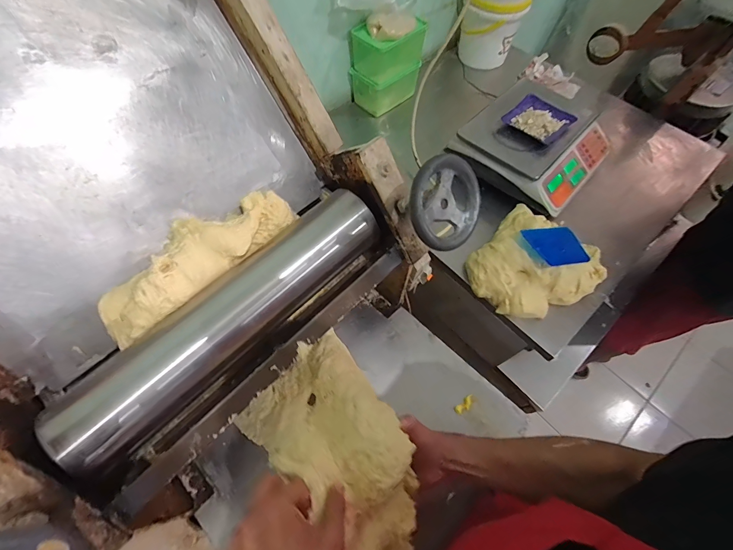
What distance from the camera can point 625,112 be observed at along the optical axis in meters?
1.051

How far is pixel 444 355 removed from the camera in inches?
29.47

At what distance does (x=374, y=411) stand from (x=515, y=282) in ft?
1.372

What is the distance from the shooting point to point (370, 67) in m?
0.910

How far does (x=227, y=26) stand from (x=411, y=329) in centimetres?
65.7

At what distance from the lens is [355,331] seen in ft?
2.579

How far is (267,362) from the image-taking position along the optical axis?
0.458 m

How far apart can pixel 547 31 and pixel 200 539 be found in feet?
7.601

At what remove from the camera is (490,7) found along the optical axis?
37.03 inches

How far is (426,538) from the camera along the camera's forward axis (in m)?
0.608

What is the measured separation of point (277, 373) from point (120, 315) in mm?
224

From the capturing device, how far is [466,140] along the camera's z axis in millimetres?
834

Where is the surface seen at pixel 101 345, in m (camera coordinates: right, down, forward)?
(-0.382, 0.101, 0.477)

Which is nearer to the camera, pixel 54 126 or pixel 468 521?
pixel 54 126

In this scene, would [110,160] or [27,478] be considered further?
[110,160]

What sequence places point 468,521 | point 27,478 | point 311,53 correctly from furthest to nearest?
point 311,53 → point 468,521 → point 27,478

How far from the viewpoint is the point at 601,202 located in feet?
3.290

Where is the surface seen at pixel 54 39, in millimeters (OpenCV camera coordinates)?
(-387, -292, 410)

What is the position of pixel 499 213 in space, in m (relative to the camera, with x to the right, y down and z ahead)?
(0.351, -0.164, 0.875)

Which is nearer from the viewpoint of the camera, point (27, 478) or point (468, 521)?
point (27, 478)

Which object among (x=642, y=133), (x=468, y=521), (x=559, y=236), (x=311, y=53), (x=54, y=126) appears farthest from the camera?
(x=642, y=133)

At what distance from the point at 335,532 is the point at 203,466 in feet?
1.491

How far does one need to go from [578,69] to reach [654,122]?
89.8 cm
